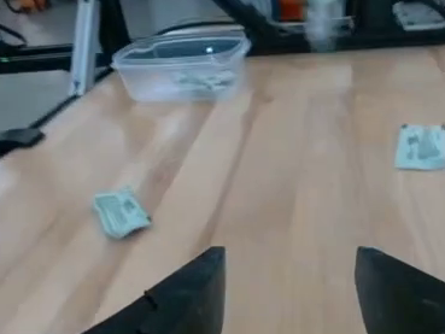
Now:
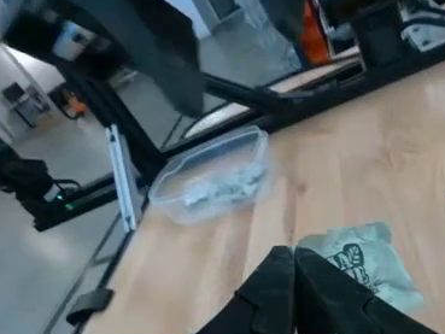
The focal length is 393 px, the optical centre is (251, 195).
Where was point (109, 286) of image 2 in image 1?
[42, 129]
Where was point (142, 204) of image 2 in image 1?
[99, 74]
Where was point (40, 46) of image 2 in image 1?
moved
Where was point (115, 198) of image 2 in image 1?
[64, 64]
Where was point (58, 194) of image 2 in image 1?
out of view
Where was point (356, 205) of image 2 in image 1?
[315, 120]
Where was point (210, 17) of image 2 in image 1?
out of view
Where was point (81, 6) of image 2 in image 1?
moved
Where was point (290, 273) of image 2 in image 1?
on the gripper
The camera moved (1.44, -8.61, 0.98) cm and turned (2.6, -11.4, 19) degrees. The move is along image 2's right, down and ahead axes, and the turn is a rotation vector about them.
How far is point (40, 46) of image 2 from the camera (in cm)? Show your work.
Same point in image 1: it moved, so can't triangulate
Estimated depth ≈ 17.9 cm
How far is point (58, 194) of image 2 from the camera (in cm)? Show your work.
Same point in image 1: out of view, so can't triangulate
Estimated depth ≈ 69.1 cm
